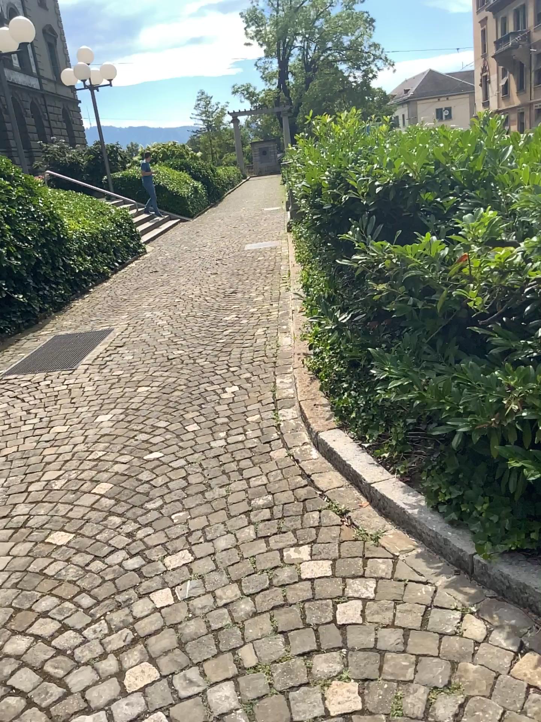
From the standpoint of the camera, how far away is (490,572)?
1981 mm

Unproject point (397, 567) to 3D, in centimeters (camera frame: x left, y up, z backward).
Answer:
(-45, -75, -209)

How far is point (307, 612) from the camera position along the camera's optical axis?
195 cm

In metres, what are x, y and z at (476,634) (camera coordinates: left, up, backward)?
(-0.60, -0.82, -1.74)

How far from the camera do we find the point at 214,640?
6.22ft

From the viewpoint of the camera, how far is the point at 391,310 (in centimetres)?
270

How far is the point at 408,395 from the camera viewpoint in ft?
7.73

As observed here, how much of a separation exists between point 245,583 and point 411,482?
80cm

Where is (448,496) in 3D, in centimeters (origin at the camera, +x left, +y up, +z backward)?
(-67, -54, -224)

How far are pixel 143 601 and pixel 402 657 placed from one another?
3.04 ft

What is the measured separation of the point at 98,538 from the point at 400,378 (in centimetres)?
142

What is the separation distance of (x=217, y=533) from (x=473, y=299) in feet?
4.49

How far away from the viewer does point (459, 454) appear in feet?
7.36

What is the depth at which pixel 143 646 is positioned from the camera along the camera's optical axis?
191cm

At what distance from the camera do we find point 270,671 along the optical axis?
173 centimetres

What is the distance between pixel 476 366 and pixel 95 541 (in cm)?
168

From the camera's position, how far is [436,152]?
254 centimetres
